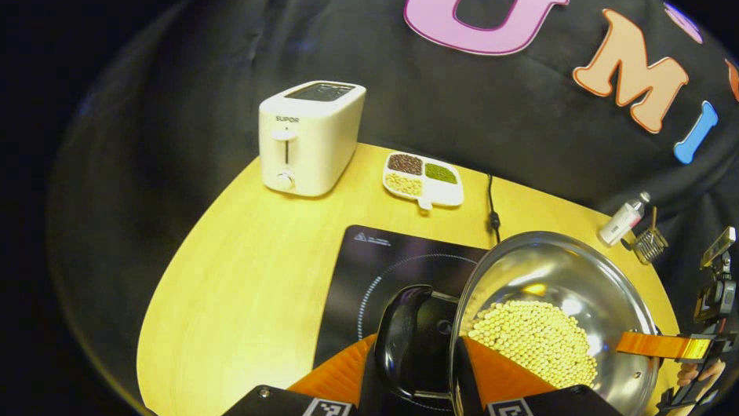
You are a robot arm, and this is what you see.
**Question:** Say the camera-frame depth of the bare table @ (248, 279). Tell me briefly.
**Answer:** Its depth is about 249 millimetres.

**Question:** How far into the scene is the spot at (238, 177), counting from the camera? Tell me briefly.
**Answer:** Depth: 385 millimetres.

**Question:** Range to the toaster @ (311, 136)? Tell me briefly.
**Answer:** Looks like 305 millimetres.

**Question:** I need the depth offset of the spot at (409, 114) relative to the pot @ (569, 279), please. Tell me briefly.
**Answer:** 315 millimetres, approximately.

